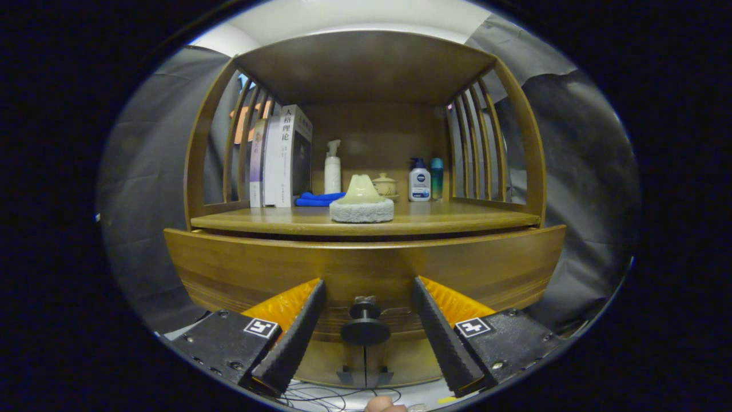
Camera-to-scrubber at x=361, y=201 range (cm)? 18.6
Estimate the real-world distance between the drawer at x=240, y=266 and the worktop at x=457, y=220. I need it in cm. 24.4
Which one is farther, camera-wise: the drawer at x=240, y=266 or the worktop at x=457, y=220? worktop
